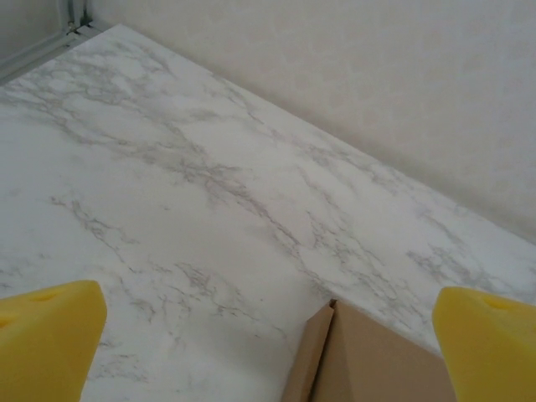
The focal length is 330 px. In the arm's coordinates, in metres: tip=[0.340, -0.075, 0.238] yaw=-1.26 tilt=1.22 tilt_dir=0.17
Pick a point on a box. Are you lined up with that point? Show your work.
Box: pixel (353, 359)
Where the gripper would land if lowered vertically: (167, 400)
Offset right in the image ~ 0.125 m
Offset up in the image ~ 0.025 m
Image right, in the arm's axes = (cos(yaw), sin(yaw)) = (cos(-1.26), sin(-1.26)) = (0.306, -0.952)
Image up, in the arm's axes = (-sin(yaw), cos(yaw)) = (0.952, 0.306)
Move = offset right * image right + offset up * image up = 0.125 * (0.306, -0.952) + 0.025 * (0.952, 0.306) = (0.062, -0.111) m
Target = tip + move = (0.340, -0.075) + (0.062, -0.111) = (0.402, -0.186) m
Length of the move = sqrt(0.062**2 + (-0.111)**2) = 0.127 m
Lined up (within 0.02 m)? 0.127 >= 0.02, so no
